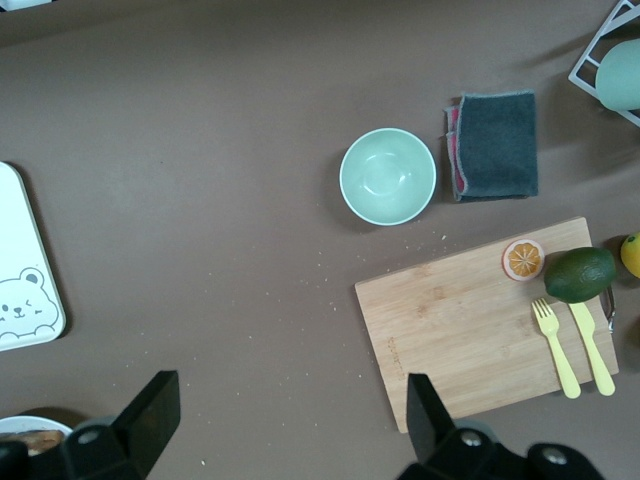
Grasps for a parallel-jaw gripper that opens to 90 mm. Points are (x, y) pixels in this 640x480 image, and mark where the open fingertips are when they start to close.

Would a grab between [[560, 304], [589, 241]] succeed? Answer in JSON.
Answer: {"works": true}

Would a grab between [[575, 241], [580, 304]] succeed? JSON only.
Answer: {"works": true}

